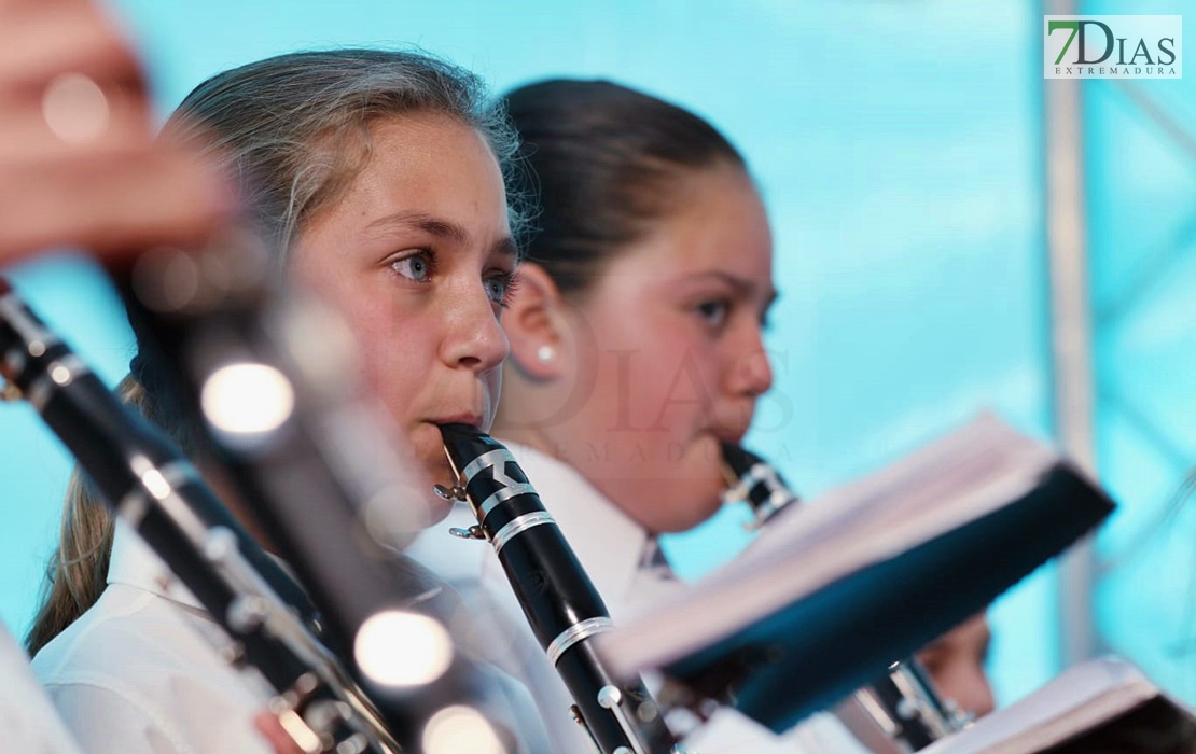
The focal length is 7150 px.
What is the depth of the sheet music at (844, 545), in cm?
297.6
